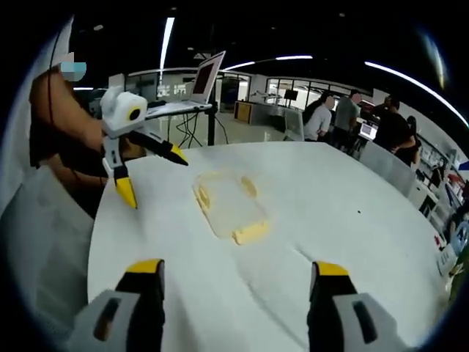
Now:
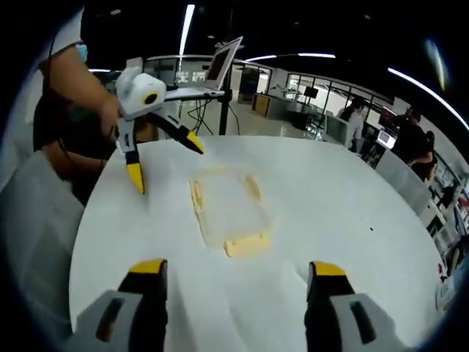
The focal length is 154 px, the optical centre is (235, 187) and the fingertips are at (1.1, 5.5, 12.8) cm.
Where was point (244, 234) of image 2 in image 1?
[248, 224]
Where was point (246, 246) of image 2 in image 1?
[252, 234]
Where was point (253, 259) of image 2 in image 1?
[259, 244]
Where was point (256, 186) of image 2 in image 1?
[252, 186]
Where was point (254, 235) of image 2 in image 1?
[257, 224]
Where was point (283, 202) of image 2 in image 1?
[277, 196]
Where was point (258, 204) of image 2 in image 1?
[255, 200]
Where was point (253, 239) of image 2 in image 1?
[256, 227]
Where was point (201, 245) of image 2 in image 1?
[212, 237]
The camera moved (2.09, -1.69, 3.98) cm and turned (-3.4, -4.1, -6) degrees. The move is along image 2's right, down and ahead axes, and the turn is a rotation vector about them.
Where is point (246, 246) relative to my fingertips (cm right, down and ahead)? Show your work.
Match in image 1: (252, 234)
Lens distortion: too large to triangulate
Depth by eye: about 19.9 cm
Right of the camera: about 1.5 cm
Down from the camera: about 8.1 cm
From the fingertips = (right, down, depth) - fingertips = (1.5, 8.1, 19.9) - (1.1, 5.5, 12.8) = (0.4, 2.6, 7.1) cm
If I closed now, would that point be between the fingertips? no
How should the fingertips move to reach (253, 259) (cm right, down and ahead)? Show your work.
Match in image 1: (259, 244)
Lens distortion: too large to triangulate
Depth by eye: about 18.9 cm
Right of the camera: about 2.5 cm
Down from the camera: about 9.7 cm
From the fingertips = (right, down, depth) - fingertips = (2.5, 9.7, 18.9) - (1.1, 5.5, 12.8) = (1.4, 4.2, 6.1) cm
If I closed now, would that point be between the fingertips? no
